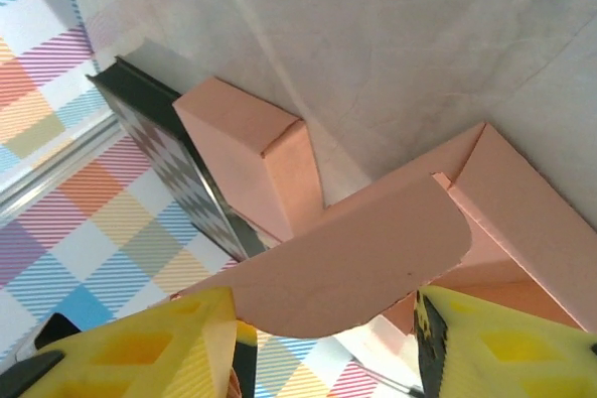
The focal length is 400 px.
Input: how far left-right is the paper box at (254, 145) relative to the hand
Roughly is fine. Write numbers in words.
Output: Left: five centimetres
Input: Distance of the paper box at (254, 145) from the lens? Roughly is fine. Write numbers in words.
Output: Twenty-seven centimetres
